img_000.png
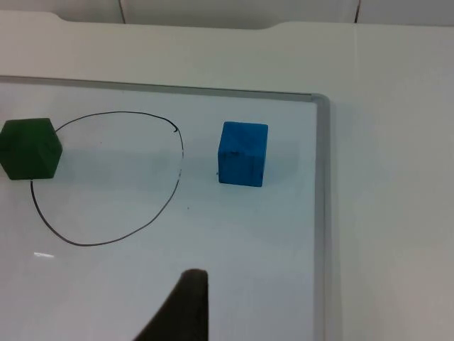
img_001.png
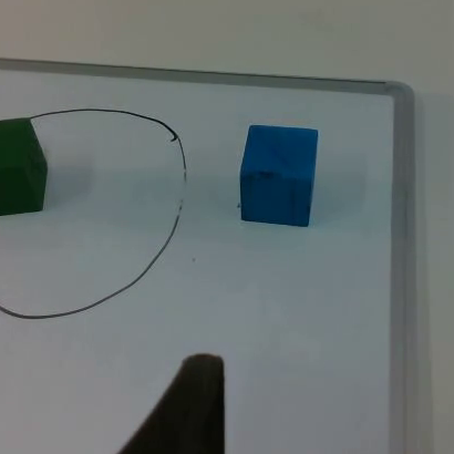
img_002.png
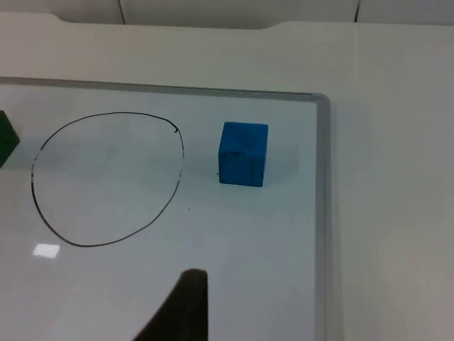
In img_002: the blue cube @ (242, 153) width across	49 mm
